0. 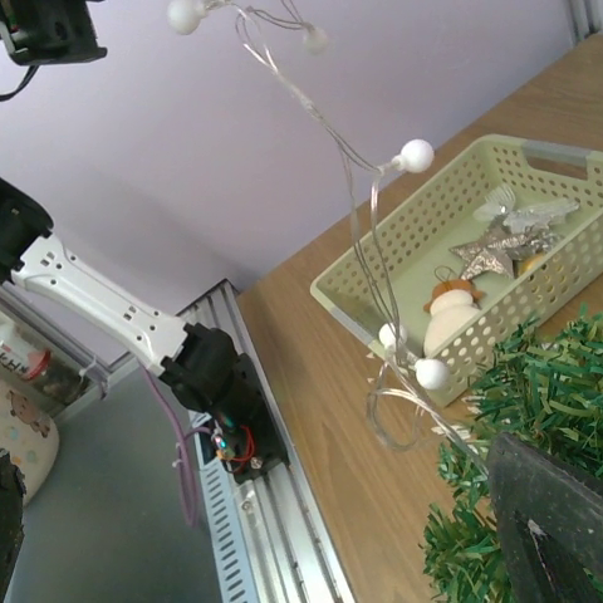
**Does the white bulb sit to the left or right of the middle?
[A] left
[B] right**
[B] right

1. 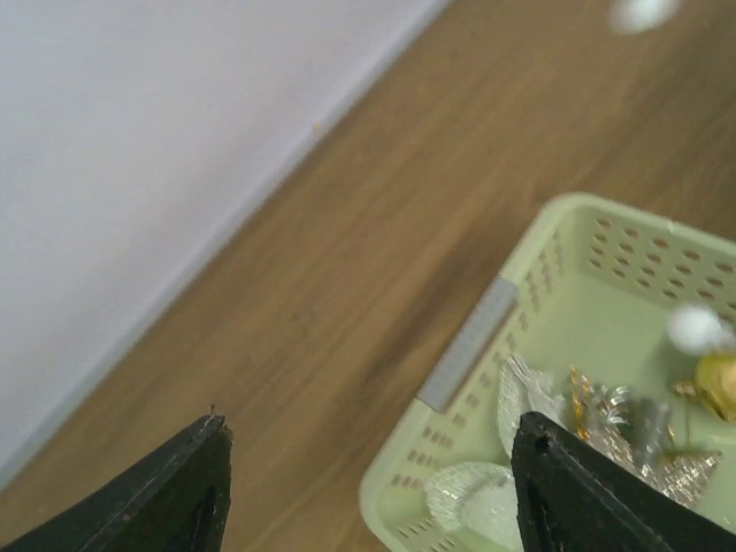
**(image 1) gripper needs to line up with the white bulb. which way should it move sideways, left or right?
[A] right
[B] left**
[A] right

